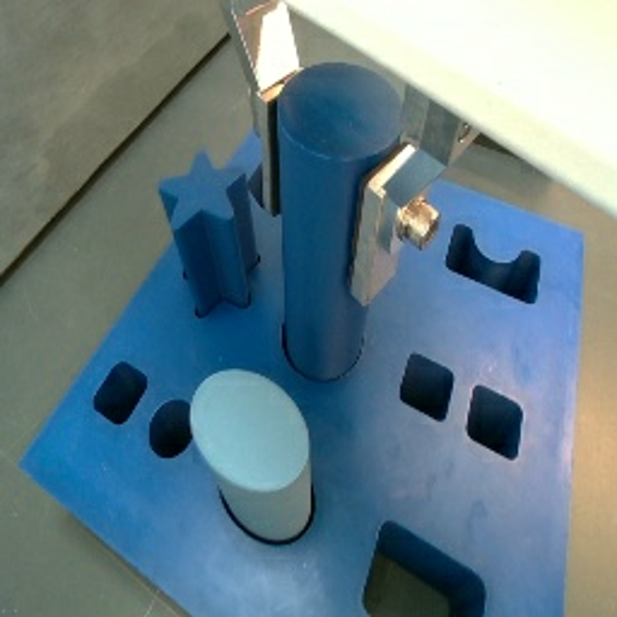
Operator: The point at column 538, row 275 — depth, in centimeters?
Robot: Approximately 21.5 cm.
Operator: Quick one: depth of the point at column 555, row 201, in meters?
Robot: Approximately 0.311 m.
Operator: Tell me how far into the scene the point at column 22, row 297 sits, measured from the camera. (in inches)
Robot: Approximately 11.2 in.
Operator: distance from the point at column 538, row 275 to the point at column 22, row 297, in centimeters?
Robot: Approximately 35.5 cm.
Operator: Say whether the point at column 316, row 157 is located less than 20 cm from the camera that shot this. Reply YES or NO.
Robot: YES.
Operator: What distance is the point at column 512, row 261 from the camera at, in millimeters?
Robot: Approximately 220 mm.
